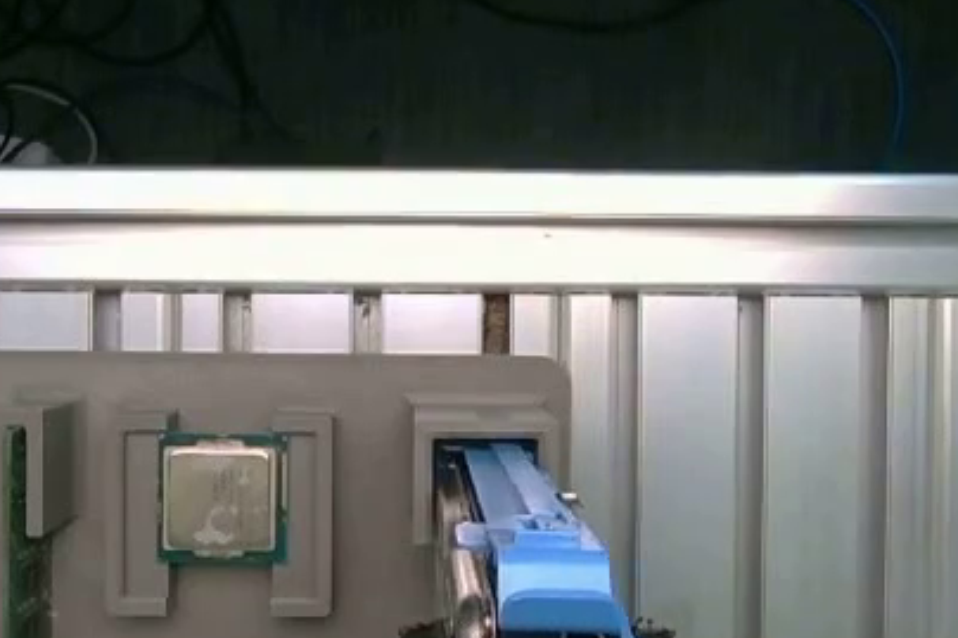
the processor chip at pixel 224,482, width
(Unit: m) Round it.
0.03 m
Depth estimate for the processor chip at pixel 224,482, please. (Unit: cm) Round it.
27 cm
